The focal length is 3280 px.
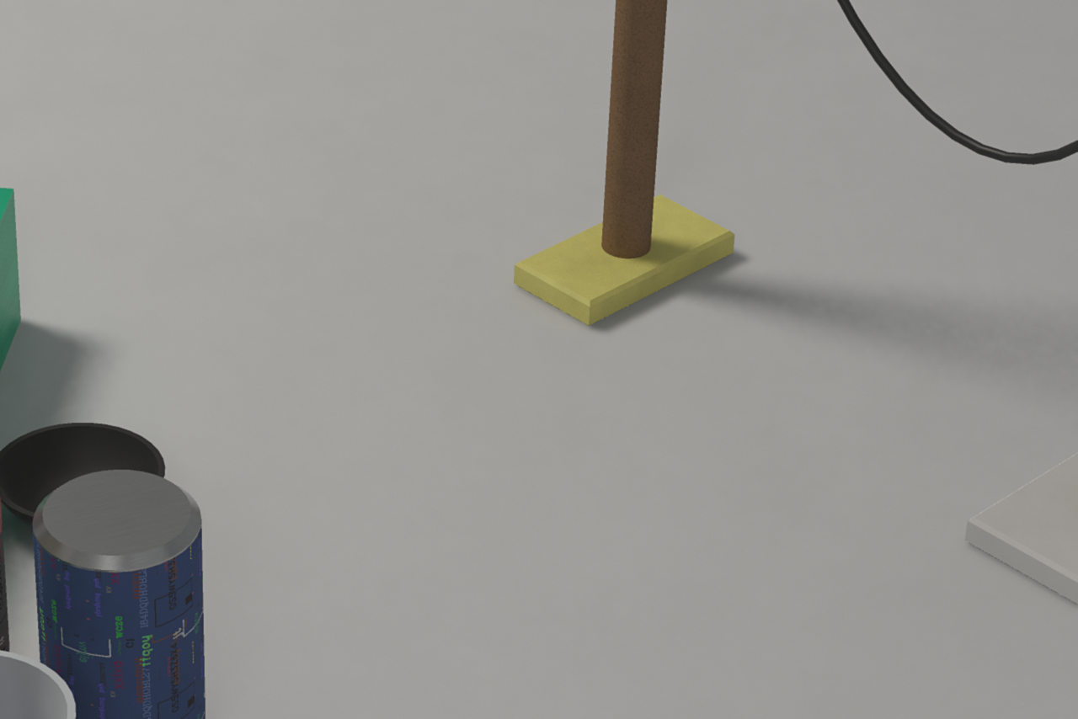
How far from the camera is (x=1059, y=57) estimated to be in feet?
6.277

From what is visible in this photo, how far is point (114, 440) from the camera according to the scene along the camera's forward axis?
1513 mm

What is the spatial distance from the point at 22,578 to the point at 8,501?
3.6 centimetres

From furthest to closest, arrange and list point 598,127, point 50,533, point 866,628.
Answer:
1. point 598,127
2. point 866,628
3. point 50,533

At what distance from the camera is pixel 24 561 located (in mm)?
1463

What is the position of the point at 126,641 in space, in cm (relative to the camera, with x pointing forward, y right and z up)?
(128.5, -16.1, -11.1)

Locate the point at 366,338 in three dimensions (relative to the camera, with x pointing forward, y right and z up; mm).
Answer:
(1630, -86, 11)

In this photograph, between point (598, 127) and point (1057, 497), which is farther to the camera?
point (598, 127)

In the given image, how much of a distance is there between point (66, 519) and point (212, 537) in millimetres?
204

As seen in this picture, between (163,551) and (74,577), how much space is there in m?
0.036

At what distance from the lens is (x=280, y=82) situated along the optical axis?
184.9 cm

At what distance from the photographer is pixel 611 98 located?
5.364 ft

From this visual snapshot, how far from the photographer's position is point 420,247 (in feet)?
5.594

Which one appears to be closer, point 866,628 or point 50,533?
point 50,533

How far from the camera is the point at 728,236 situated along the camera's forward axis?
1.701 meters

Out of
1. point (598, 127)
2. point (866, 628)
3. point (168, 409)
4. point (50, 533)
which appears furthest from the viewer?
point (598, 127)

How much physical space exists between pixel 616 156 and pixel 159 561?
0.456 meters

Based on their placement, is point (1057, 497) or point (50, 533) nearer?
point (50, 533)

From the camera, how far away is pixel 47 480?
150.7 cm

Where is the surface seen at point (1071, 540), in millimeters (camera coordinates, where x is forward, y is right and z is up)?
(1484, 241, -82)

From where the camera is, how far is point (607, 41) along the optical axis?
1.907 meters

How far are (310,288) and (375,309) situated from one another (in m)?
0.038

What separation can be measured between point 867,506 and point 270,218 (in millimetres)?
382
